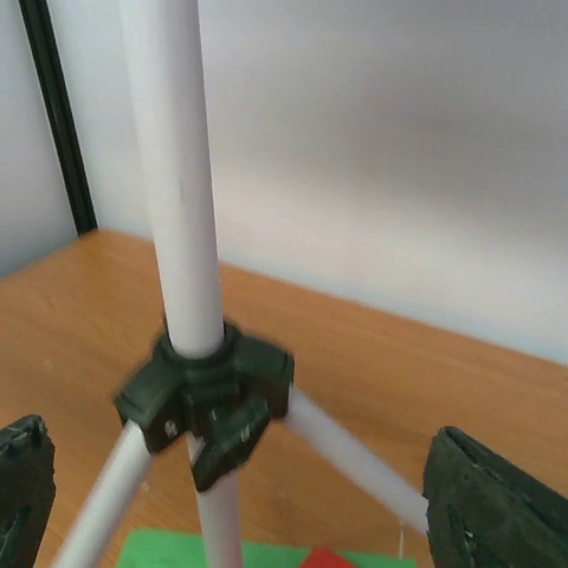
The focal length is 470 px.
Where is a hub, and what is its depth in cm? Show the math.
Position in the image: (201, 397)
Edges: (157, 453), (253, 336)
Span in the image = √((253 − 157)² + (453 − 336)²) = 151 px
Physical span ≈ 5.2 cm
Depth = focal length × physical span / span in the image = 470 × 5.2 / 151 = 16.2 cm
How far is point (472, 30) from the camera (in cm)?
39.7
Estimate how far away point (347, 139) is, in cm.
50.7
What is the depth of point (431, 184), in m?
0.479
